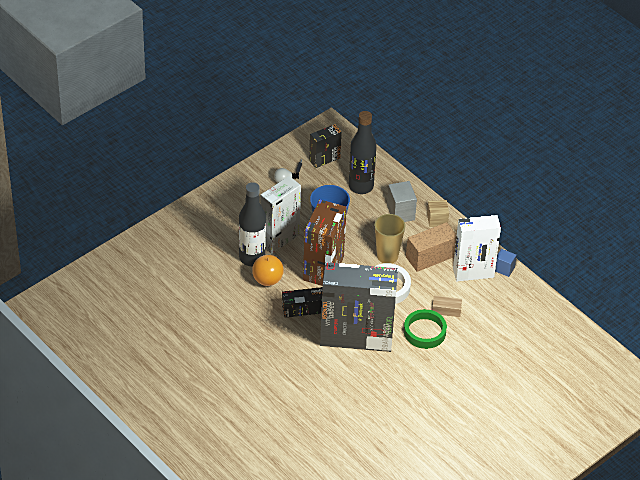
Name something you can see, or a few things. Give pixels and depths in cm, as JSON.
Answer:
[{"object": "cup", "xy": [389, 237], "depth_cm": 474.9}, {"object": "bottle", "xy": [362, 156], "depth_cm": 488.1}]

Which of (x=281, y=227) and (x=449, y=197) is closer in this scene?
(x=281, y=227)

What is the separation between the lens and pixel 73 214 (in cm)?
617.9

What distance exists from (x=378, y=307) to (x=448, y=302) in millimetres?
237

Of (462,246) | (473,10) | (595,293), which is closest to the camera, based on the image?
(462,246)

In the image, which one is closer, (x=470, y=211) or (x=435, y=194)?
(x=435, y=194)

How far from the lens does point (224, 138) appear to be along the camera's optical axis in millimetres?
6403

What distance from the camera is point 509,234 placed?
20.250 ft

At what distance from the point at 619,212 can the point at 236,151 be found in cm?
115.8

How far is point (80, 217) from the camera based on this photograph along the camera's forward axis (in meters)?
6.171

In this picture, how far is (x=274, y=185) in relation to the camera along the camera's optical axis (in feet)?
16.363

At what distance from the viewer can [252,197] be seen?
15.315 feet

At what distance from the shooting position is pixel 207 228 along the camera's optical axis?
489.0 cm

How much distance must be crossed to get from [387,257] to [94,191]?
165.9cm

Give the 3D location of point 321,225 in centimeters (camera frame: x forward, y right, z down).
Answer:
(467.3, 0.3, -3.2)

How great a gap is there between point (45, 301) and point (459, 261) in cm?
93.2

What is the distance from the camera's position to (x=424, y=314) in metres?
4.713

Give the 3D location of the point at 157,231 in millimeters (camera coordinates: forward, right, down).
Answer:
(4880, -375, -20)
